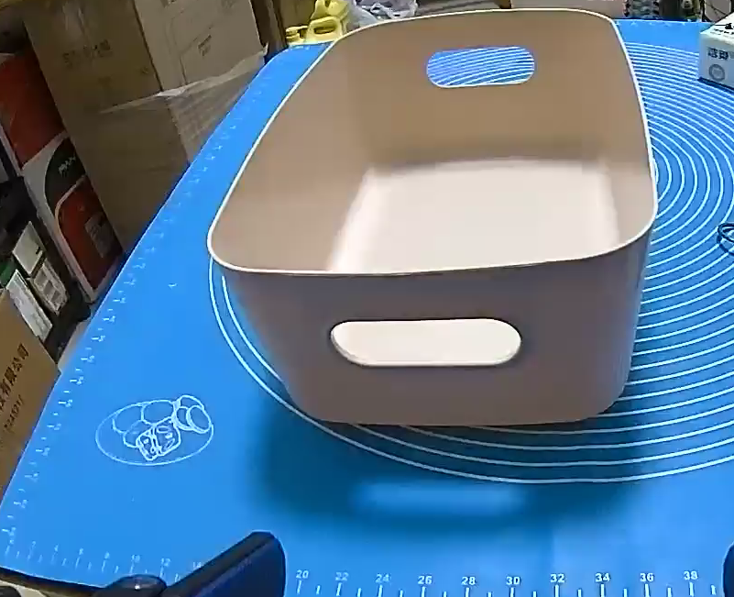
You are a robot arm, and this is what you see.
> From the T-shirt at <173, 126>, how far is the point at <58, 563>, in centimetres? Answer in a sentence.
I can't see the T-shirt here.
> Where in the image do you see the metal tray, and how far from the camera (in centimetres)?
There isn't a metal tray in this view.
> Depth of the blue mat at <418, 534> from the viewer, in centimetres? Answer in a sentence.
That's 30.8cm.
